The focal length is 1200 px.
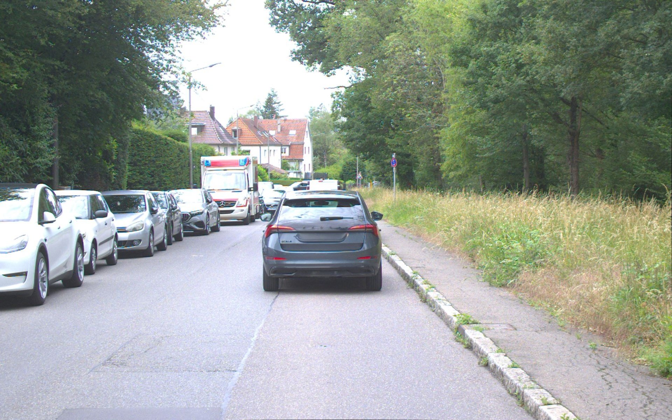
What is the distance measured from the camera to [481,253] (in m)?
22.1

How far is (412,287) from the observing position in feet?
60.1

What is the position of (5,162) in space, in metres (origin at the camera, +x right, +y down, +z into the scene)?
(-7.07, -0.92, 25.80)

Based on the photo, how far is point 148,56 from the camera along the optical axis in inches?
1266

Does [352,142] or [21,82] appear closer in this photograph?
[21,82]

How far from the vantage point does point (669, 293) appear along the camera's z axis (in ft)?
36.7

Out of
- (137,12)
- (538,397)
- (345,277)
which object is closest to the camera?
(538,397)

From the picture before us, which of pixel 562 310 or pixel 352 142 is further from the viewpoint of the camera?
pixel 352 142

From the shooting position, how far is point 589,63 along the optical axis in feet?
74.2

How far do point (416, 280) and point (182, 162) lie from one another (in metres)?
45.1

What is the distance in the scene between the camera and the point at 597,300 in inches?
470

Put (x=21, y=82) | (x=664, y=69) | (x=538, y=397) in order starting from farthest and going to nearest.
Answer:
(x=21, y=82)
(x=664, y=69)
(x=538, y=397)

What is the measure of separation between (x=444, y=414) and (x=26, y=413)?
9.22ft

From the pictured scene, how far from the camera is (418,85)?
5544 centimetres

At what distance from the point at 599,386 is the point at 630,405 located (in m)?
0.72

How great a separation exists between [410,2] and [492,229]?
1715 inches

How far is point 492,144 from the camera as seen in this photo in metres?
44.9

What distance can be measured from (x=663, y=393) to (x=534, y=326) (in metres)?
3.72

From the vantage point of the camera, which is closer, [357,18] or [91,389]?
[91,389]

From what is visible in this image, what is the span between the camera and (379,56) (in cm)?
6434

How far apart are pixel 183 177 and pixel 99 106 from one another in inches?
1269

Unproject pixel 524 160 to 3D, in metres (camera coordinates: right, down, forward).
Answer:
(7.49, -1.76, 47.14)

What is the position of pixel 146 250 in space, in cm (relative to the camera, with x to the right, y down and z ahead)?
(-404, 96, 2590)
